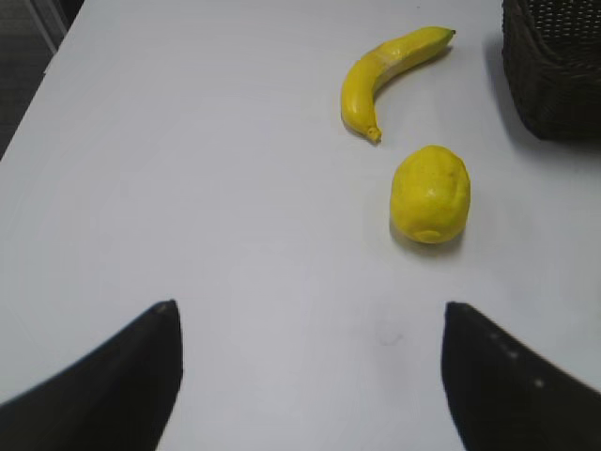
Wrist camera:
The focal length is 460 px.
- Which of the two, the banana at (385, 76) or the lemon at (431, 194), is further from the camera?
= banana
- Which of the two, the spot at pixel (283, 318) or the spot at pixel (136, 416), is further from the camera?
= spot at pixel (283, 318)
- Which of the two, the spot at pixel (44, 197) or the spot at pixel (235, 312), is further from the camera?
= spot at pixel (44, 197)
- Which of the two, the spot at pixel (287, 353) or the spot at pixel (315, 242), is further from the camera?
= spot at pixel (315, 242)
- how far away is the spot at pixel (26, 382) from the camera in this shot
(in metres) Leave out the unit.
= 0.353
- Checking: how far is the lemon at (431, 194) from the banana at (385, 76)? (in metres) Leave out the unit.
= 0.188
